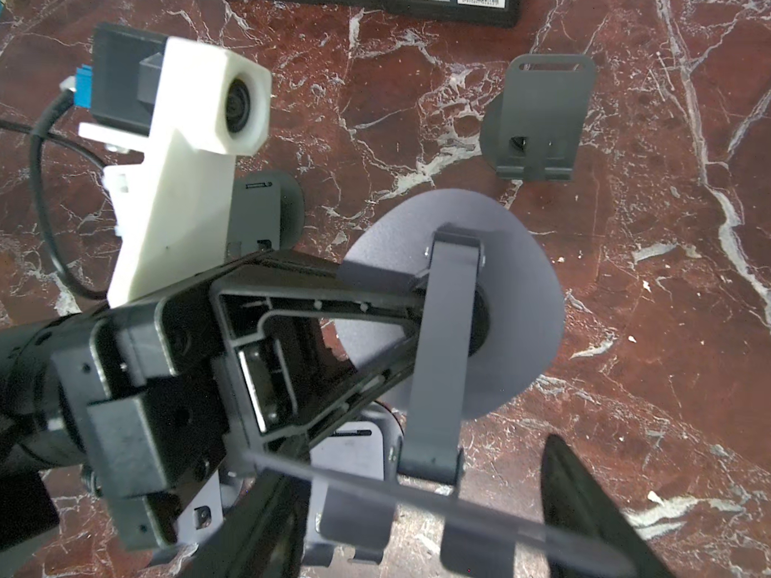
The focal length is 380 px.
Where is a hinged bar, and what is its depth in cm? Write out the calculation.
Location: (442, 351)
Edge pixels: (417, 351), (467, 359)
Size in pixels = sqrt((467 - 417)^2 + (359 - 351)^2) = 51 px
Physical size ≈ 1.5 cm
Depth = focal length * physical size / size in pixels = 380 * 1.5 / 51 = 11.2 cm
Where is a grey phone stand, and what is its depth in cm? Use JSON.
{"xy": [522, 287], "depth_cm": 13.7}
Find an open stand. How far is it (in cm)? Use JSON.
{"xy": [537, 119], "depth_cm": 27.0}
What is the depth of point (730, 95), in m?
0.313
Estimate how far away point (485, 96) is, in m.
0.345
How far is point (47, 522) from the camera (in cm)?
16.2
